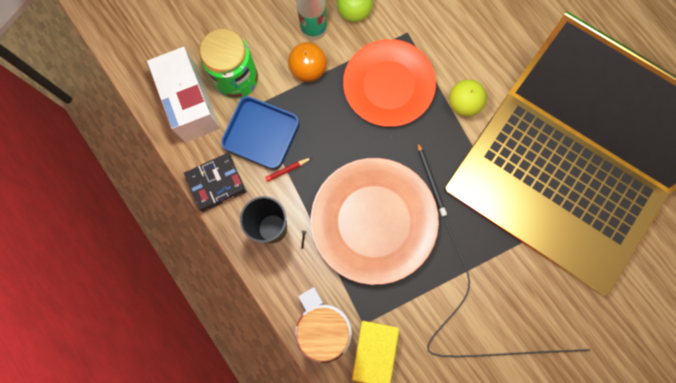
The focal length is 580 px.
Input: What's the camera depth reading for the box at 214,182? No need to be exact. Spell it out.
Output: Nine hundred seventy-two millimetres
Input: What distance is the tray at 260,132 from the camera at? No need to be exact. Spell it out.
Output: One thousand twelve millimetres
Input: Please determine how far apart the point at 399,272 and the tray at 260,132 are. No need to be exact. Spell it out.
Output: Three hundred thirty-nine millimetres
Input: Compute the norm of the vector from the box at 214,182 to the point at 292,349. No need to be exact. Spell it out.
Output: Three hundred three millimetres
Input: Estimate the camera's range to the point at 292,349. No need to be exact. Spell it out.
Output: Nine hundred forty-three millimetres
